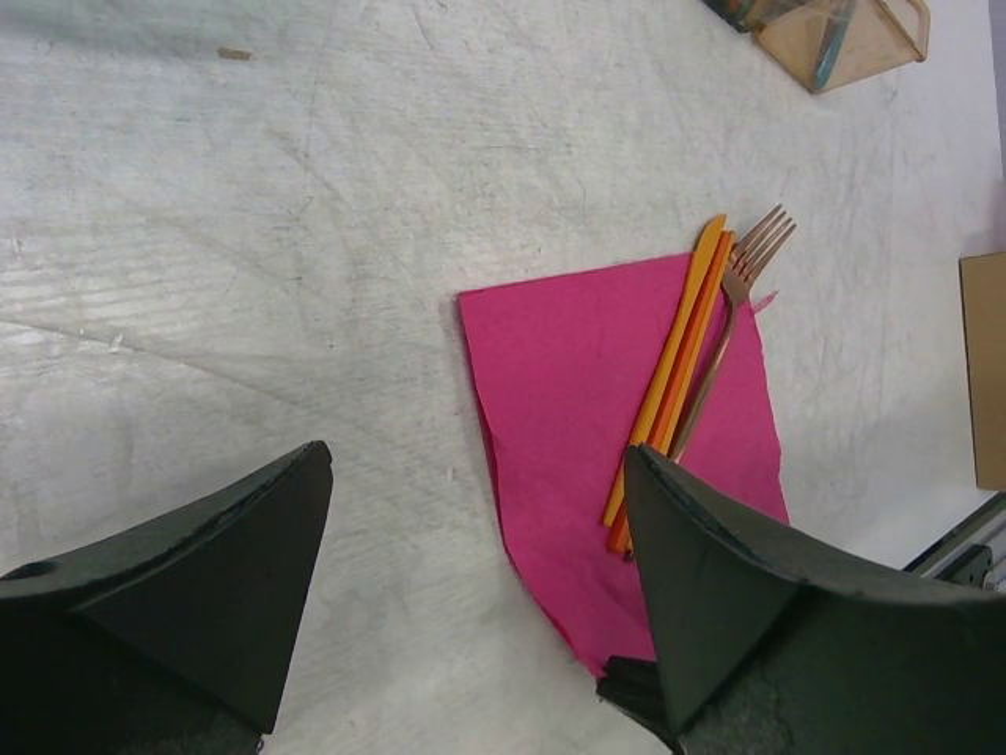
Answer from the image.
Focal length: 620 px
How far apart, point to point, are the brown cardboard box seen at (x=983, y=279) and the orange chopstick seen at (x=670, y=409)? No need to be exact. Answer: about 40 centimetres
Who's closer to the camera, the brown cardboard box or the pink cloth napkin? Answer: the pink cloth napkin
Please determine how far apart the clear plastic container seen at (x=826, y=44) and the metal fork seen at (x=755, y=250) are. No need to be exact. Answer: about 13 centimetres
